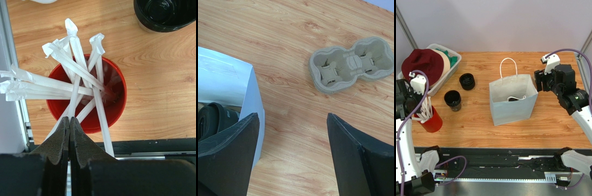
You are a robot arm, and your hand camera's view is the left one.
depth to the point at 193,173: 34 mm.
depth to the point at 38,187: 29 mm.
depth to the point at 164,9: 315 mm.
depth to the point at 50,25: 367 mm.
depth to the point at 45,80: 197 mm.
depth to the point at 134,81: 370 mm.
